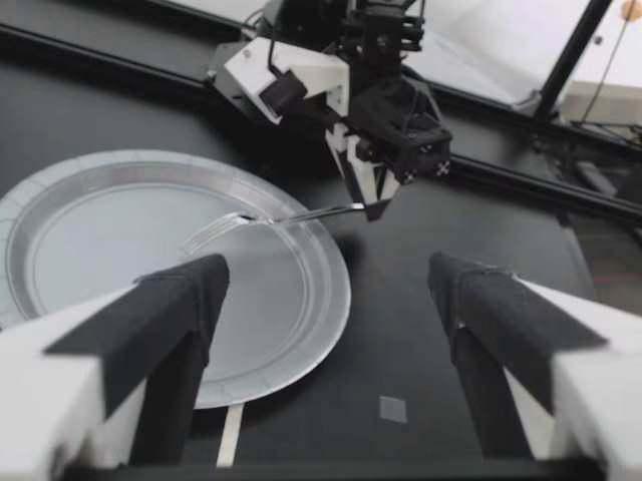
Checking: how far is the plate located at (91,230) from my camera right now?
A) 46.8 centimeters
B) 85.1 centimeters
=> A)
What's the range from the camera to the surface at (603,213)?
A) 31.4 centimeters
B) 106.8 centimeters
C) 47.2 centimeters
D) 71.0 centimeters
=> D)
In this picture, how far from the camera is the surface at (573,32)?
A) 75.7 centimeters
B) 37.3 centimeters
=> A)
